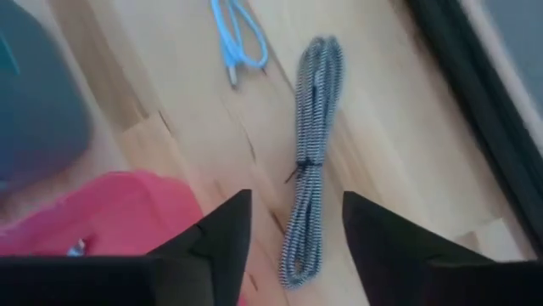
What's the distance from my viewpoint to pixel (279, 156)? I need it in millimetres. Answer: 183
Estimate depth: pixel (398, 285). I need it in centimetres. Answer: 6.7
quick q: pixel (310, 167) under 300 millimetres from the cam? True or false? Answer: True
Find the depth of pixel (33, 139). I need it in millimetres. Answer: 145
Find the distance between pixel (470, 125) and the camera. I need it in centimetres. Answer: 17.5
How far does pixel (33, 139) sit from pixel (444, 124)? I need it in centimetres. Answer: 23.9
